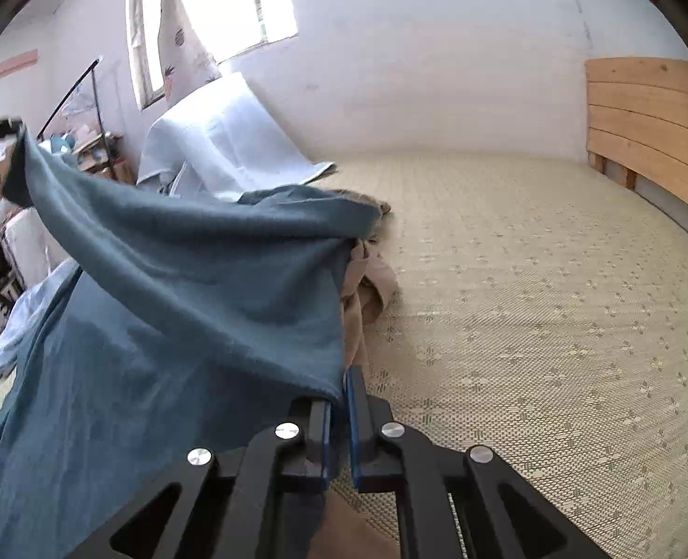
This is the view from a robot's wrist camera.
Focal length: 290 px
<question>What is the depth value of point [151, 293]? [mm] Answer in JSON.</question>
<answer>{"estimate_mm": 111}</answer>
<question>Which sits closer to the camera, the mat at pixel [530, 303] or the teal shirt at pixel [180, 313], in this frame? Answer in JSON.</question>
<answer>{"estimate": "teal shirt"}</answer>
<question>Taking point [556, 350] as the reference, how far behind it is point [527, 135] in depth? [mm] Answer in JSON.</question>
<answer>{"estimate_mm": 643}</answer>
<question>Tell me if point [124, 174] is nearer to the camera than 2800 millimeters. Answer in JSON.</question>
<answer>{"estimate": true}</answer>
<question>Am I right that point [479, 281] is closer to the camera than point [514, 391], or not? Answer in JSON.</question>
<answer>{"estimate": false}</answer>
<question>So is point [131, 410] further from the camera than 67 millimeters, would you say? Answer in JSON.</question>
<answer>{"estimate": true}</answer>
